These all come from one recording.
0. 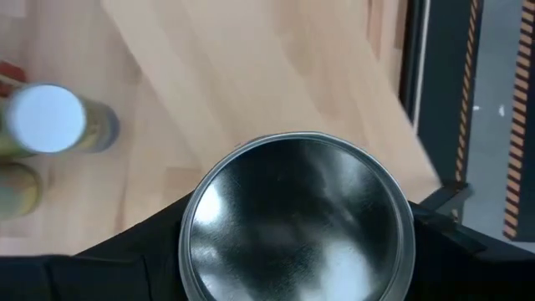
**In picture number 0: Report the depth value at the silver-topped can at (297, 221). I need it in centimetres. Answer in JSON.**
{"value_cm": 10.1}

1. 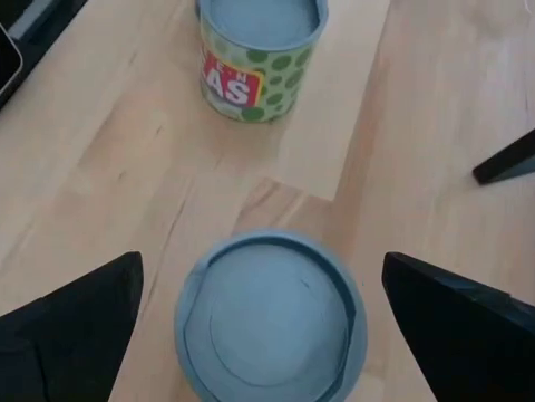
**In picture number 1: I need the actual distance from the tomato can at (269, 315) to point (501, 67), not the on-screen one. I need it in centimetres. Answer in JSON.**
{"value_cm": 25.7}

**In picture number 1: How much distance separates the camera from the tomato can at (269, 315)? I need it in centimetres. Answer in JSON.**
{"value_cm": 13.0}

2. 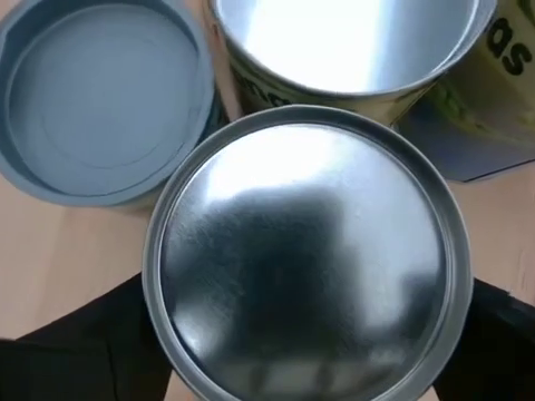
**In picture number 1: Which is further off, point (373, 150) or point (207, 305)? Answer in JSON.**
{"value": "point (373, 150)"}

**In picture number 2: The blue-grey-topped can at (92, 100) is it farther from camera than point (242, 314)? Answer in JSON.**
{"value": true}

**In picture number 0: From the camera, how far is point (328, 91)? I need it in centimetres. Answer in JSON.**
{"value_cm": 25.1}

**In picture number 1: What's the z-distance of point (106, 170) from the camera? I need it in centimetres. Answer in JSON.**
{"value_cm": 19.3}

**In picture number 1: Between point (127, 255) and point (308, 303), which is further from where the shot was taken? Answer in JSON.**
{"value": "point (308, 303)"}

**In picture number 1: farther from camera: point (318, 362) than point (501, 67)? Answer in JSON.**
{"value": false}

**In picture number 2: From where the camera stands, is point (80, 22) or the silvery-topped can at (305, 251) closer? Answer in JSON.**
{"value": "silvery-topped can at (305, 251)"}

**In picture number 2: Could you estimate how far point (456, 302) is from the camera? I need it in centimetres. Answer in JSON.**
{"value_cm": 7.0}

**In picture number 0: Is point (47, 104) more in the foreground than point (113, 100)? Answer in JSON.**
{"value": true}

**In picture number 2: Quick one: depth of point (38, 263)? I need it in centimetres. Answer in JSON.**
{"value_cm": 17.9}

